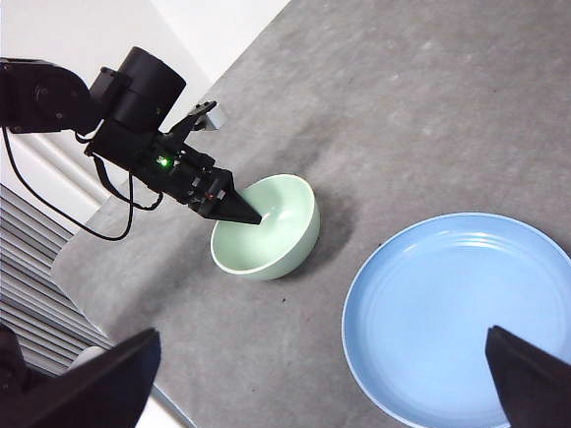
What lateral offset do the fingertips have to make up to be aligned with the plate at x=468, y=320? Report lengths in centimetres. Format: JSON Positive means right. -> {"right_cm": 12.3}
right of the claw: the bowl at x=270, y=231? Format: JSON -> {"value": false}
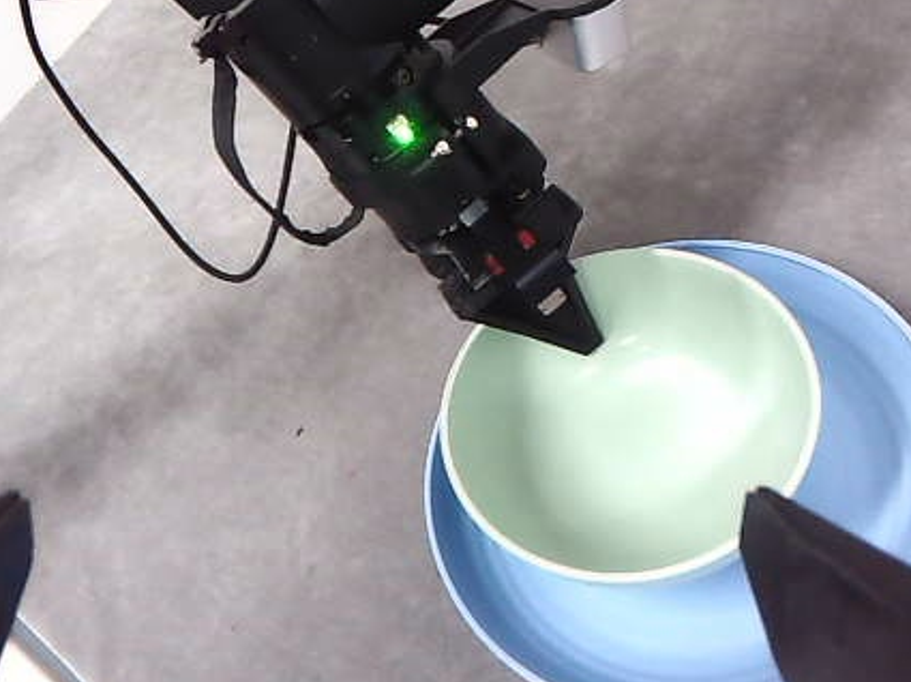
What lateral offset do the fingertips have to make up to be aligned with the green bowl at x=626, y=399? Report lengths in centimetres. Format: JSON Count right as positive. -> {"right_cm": 9.7}
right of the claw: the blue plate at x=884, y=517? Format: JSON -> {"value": true}
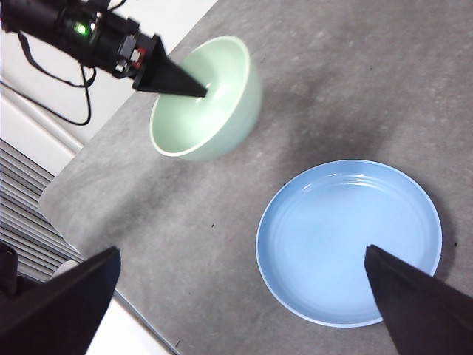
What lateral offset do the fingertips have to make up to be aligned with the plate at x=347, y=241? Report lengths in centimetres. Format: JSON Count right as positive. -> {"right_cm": 11.9}
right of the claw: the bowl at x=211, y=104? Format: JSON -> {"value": false}
